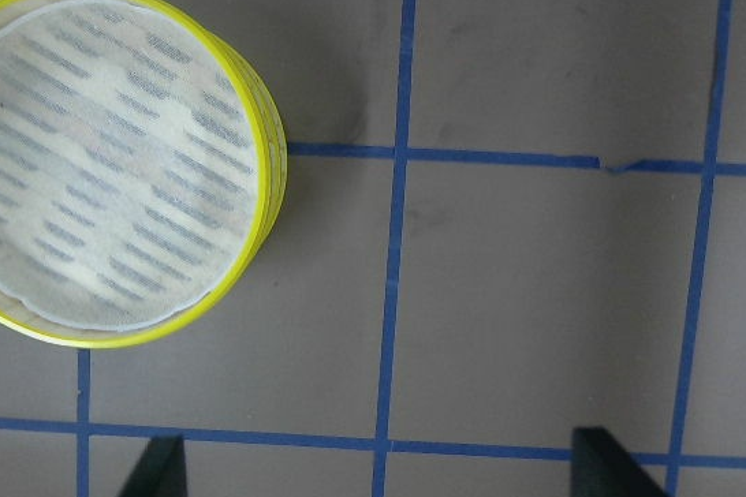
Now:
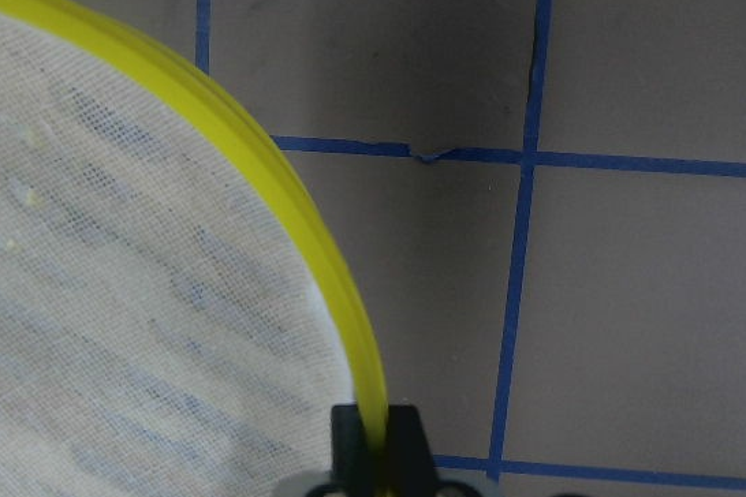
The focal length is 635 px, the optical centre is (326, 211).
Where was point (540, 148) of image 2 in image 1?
[719, 159]
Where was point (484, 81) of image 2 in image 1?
[668, 98]
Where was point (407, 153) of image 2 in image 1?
[597, 165]
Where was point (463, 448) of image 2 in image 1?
[645, 445]
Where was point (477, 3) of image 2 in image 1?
[663, 27]
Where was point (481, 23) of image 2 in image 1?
[666, 46]
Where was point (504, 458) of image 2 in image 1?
[683, 452]
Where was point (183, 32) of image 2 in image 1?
[388, 54]
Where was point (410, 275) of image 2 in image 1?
[597, 280]
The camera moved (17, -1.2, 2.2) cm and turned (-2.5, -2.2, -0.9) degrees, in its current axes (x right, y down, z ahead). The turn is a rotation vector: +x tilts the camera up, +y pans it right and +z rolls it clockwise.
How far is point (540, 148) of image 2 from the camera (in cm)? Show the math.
In image 1: (719, 159)
Lens distortion: small
Corrected for the turn = (719, 159) rotated by (2.5, 2.2, 0.9) degrees = (756, 136)
Shift in x = 756 - 540 = 216 px
Pixels from centre = 756 - 326 = 430 px
Depth = (focal length * move right - pixels from centre * move ahead) / shift = (635 * 17 - 430 * 2.2) / 216 = (10795 - 946) / 216 = 9849 / 216 = 45.6 cm
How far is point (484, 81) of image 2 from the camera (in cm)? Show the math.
In image 1: (668, 98)
Lens distortion: small
Corrected for the turn = (668, 98) rotated by (2.5, 2.2, 0.9) degrees = (705, 72)
Shift in x = 705 - 484 = 221 px
Pixels from centre = 705 - 326 = 379 px
Depth = (focal length * move right - pixels from centre * move ahead) / shift = (635 * 17 - 379 * 2.2) / 221 = (10795 - 833.8) / 221 = 9961.2 / 221 = 45.1 cm
